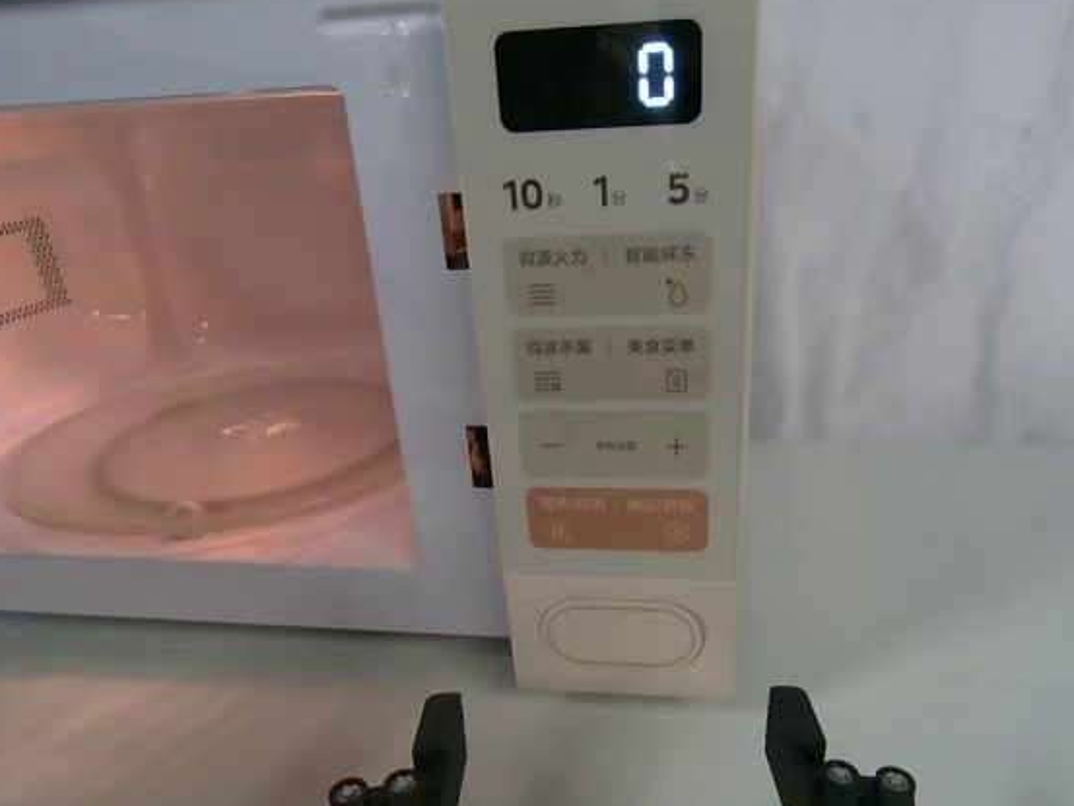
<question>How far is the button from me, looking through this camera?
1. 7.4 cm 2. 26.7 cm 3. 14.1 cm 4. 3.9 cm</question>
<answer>2</answer>
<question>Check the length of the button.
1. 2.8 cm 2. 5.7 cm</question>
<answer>2</answer>
